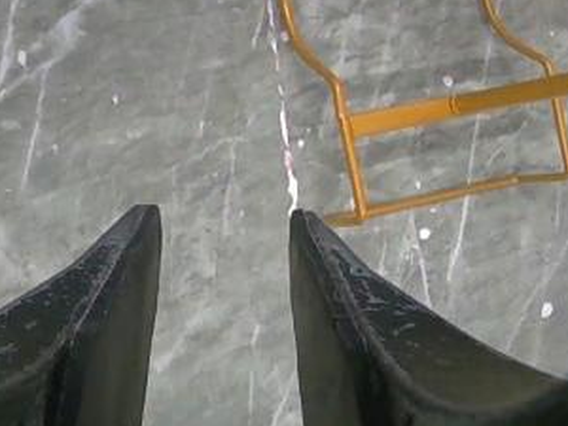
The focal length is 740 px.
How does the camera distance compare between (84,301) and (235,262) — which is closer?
(84,301)

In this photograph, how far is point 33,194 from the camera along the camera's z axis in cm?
34.0

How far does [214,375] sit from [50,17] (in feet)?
0.64

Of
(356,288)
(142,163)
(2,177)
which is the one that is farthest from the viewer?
(142,163)

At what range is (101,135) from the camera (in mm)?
355

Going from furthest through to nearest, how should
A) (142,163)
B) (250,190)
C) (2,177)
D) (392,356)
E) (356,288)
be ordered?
(250,190) → (142,163) → (2,177) → (356,288) → (392,356)

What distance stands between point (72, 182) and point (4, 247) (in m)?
0.04

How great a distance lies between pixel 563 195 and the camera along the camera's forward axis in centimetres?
50.0

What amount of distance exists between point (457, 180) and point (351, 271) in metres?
0.35

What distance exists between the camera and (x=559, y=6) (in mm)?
502

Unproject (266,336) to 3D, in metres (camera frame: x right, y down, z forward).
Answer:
(-0.010, 0.064, 0.397)

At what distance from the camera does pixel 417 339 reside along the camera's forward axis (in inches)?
3.59

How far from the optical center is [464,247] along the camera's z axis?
46.0cm

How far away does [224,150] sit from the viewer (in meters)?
0.39

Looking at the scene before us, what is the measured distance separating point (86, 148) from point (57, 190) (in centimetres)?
2.4

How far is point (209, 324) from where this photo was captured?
15.05 inches

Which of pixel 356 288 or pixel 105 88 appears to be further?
pixel 105 88

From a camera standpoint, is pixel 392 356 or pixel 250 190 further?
pixel 250 190

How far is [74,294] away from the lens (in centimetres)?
9.5

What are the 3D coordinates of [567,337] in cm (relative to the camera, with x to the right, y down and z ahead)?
(18.1, 7.9, 49.8)

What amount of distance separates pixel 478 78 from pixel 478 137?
1.46 inches

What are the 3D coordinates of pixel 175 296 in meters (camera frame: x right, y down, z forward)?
(-0.055, 0.041, 0.373)

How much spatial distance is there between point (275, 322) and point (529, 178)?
194mm
